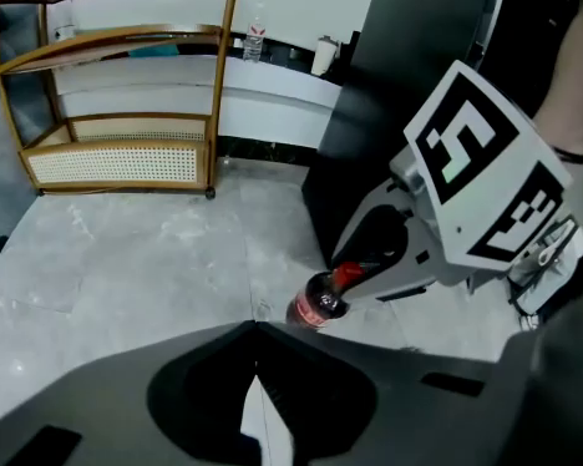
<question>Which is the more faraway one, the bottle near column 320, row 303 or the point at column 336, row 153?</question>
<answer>the point at column 336, row 153</answer>
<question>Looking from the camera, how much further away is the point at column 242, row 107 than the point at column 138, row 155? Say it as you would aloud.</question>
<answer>twenty-five centimetres</answer>
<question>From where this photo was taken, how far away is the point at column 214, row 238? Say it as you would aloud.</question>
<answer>forty-eight centimetres</answer>
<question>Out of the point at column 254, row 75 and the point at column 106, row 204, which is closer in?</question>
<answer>the point at column 106, row 204</answer>
